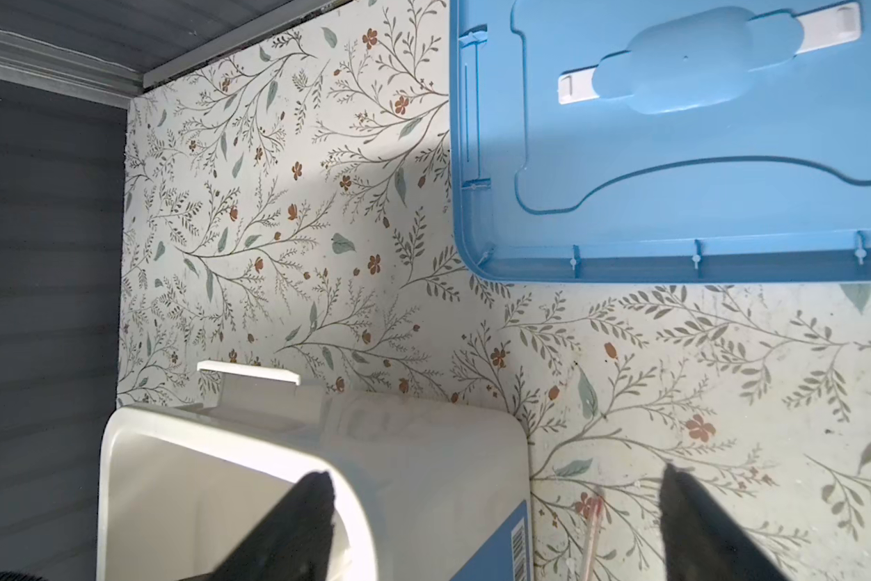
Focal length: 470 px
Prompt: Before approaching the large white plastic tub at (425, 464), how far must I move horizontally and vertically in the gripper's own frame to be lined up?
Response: Left by 1.2 inches, then down by 4.1 inches.

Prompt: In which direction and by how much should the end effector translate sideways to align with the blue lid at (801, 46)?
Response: Right by 6.5 inches.

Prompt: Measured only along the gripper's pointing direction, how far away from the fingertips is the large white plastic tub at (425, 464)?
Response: 3.5 inches.

